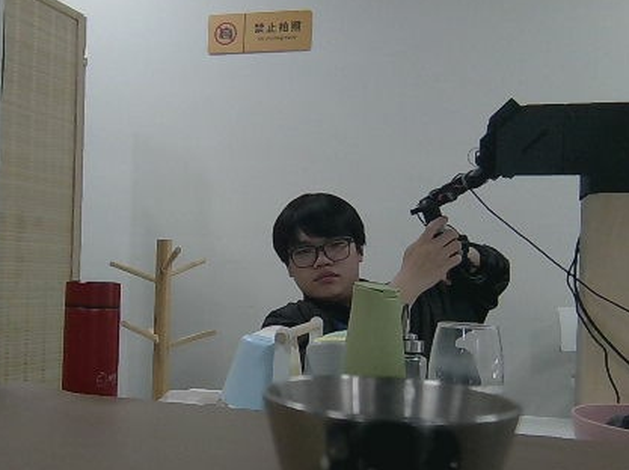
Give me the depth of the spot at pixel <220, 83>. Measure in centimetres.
Looking through the camera, the spot at pixel <220, 83> is about 269.8 cm away.
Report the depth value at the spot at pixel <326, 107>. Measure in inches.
The spot at pixel <326, 107> appears at a camera distance of 103.6 in.
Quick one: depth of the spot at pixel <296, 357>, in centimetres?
The camera is separated from the spot at pixel <296, 357> by 89.6 cm.
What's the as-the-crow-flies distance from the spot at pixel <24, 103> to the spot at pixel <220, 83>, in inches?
The distance of the spot at pixel <24, 103> from the spot at pixel <220, 83> is about 42.2 in.
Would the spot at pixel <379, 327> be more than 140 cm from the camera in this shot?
No.
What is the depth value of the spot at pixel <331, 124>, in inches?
The estimated depth of the spot at pixel <331, 124> from the camera is 103.3 in.
